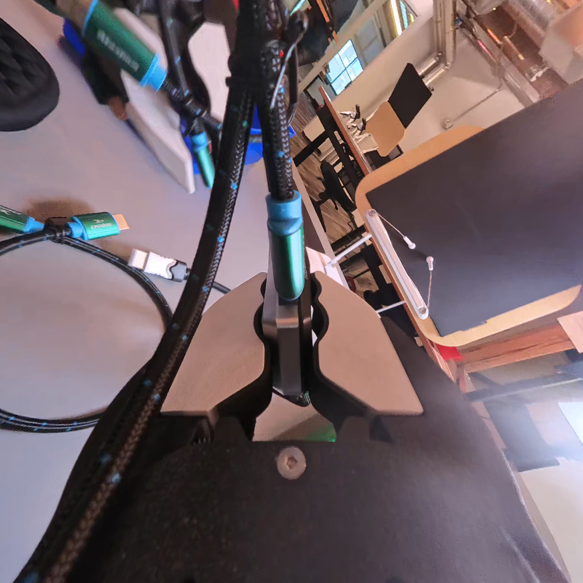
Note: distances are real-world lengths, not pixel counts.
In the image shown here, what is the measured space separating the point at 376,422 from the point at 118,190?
0.972 ft

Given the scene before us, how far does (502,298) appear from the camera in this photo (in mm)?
389

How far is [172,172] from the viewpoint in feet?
0.536

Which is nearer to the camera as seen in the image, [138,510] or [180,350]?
[138,510]

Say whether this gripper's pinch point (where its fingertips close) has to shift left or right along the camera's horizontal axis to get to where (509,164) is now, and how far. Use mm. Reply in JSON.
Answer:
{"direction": "right", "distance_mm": 354}

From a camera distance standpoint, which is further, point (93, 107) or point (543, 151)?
point (543, 151)

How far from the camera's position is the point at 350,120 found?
2.193m

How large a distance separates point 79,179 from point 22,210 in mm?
58

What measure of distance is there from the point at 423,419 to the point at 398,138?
2.264 meters

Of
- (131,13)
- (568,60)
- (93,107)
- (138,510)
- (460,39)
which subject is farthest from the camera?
(460,39)

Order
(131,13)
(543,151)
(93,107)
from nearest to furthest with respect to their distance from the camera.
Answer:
(131,13) < (93,107) < (543,151)

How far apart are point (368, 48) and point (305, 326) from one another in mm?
6683

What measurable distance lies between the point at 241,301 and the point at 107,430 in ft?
0.191

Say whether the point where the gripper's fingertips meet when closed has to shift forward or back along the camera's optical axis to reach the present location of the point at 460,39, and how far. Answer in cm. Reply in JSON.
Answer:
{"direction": "forward", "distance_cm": 383.3}

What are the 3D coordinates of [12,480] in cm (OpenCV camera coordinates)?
(-14.0, 9.5, 12.3)

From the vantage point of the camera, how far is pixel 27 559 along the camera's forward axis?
0.116 metres

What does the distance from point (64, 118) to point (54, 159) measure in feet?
0.188

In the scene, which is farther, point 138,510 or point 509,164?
point 509,164

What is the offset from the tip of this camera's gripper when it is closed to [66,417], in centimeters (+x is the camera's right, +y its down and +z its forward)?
(-13.5, 8.4, 0.3)

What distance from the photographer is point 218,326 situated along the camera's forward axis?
9.0 centimetres

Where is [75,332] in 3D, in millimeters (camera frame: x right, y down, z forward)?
(-149, 28, 168)

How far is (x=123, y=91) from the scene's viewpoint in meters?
0.137

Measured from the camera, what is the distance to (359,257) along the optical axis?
6.844 feet

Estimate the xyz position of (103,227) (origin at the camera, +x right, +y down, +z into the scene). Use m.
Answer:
(-0.149, -0.051, 0.195)

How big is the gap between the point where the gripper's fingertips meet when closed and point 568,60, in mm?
3844

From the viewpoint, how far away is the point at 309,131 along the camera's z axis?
490.8 cm

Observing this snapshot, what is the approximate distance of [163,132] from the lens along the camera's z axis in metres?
0.150
